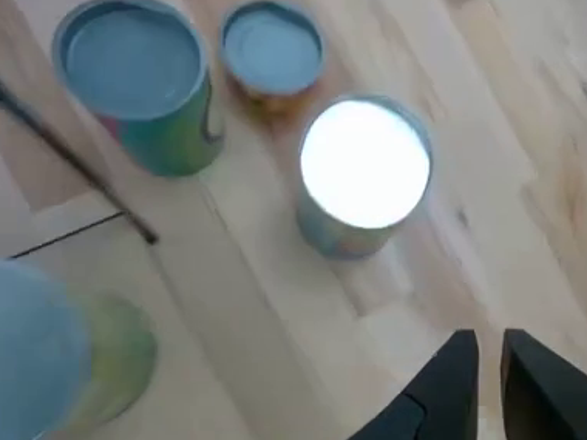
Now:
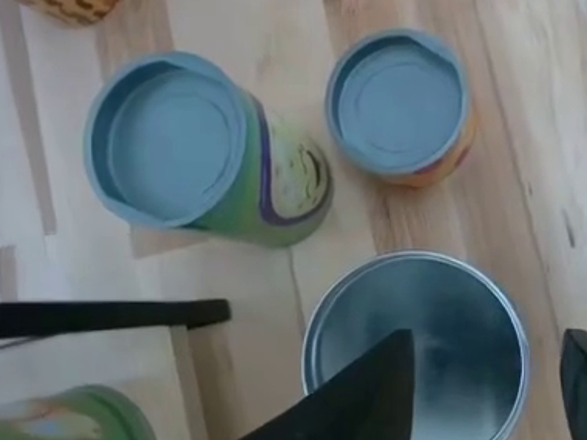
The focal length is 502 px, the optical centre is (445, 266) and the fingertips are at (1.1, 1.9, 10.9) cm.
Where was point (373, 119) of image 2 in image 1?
[254, 57]
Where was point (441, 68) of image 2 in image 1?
[300, 28]
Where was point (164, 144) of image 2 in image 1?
[123, 60]
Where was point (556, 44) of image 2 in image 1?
[363, 17]
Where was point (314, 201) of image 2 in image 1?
[220, 130]
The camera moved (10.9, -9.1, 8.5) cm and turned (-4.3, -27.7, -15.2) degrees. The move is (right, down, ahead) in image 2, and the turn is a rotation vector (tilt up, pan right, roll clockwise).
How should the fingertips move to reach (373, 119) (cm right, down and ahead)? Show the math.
Match in image 1: (254, 57)
Lens distortion: small
Corrected for the turn = (254, 57) rotated by (4.3, 27.7, 15.2) degrees = (567, 9)
Shift in x = 567 - 373 = 194 px
Pixels from centre = 567 - 445 = 122 px
Depth = (focal length * move right - pixels from centre * move ahead) / shift = (502 * 10.9 - 122 * 8.5) / 194 = (5471.8 - 1037) / 194 = 4434.8 / 194 = 22.9 cm
Right of the camera = (x - centre x) * depth / focal length = (373 - 445) * 22.9 / 502 = -3.3 cm
Down from the camera = (y - centre y) * depth / focal length = (119 - 266) * 22.9 / 502 = -6.7 cm
Offset = (right, down, depth) - fingertips = (-3.3, -6.7, 22.9) - (1.1, 1.9, 10.9) = (-4.4, -8.6, 12.0) cm
Between the fingers? no
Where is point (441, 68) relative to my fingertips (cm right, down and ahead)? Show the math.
Match in image 1: (300, 28)
Lens distortion: small
Corrected for the turn = (300, 28) rotated by (4.3, 27.7, 15.2) degrees = (621, -21)
Shift in x = 621 - 441 = 180 px
Pixels from centre = 621 - 445 = 176 px
Depth = (focal length * move right - pixels from centre * move ahead) / shift = (502 * 10.9 - 176 * 8.5) / 180 = (5471.8 - 1496) / 180 = 3975.8 / 180 = 22.1 cm
Right of the camera = (x - centre x) * depth / focal length = (441 - 445) * 22.1 / 502 = -0.2 cm
Down from the camera = (y - centre y) * depth / focal length = (68 - 266) * 22.1 / 502 = -8.7 cm
Offset = (right, down, depth) - fingertips = (-0.2, -8.7, 22.1) - (1.1, 1.9, 10.9) = (-1.3, -10.6, 11.2) cm
Between the fingers? no
